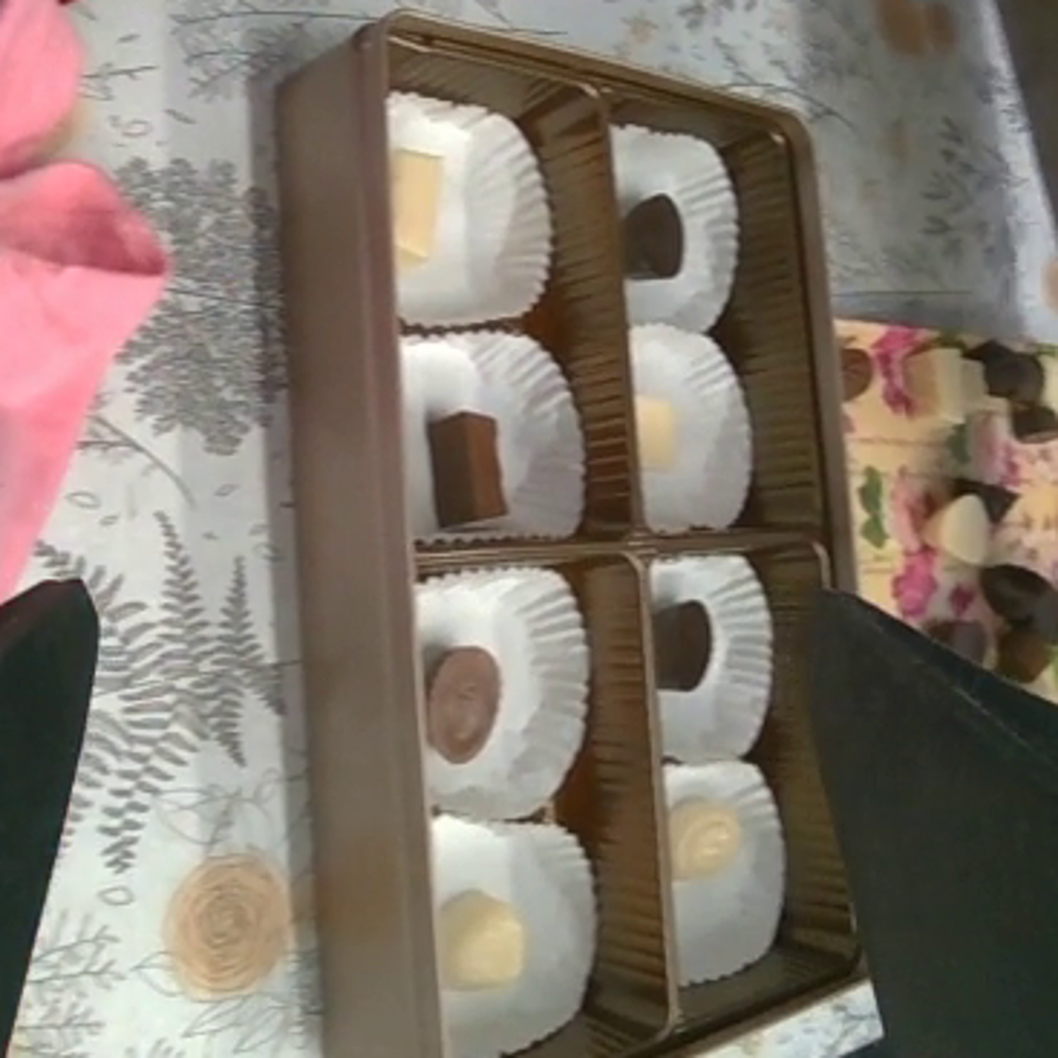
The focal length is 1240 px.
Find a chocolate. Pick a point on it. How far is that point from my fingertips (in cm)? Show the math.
Where the fingertips would meet: pixel (452, 611), depth ≈ 14.9 cm
Chocolate: pixel (459, 699), depth ≈ 39.2 cm
Ahead = object depth - fingertip depth = 39.2 - 14.9 = 24.3 cm
Right of the fingertips ≈ -0.1 cm
Down from the fingertips ≈ 5.8 cm
Straight-line distance = √(ahead² + right² + down²) = √(24.3² + (-0.1)² + 5.8²) = 25.0 cm
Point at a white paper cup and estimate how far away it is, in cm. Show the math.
Location: (477, 283)
Edge pixels: (465, 107), (476, 320)
Span in the image = √((476 - 465)² + (320 - 107)²) = 213 px
Physical span ≈ 7.2 cm
Distance from the camera = focal length · physical span / span in the image = 1240 · 7.2 / 213 = 41.9 cm
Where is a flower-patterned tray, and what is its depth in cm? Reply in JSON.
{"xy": [918, 448], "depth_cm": 58.0}
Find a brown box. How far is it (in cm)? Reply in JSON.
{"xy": [552, 87], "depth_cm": 41.5}
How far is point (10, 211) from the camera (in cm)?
31.2
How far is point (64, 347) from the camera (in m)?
0.316
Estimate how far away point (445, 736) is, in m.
0.390
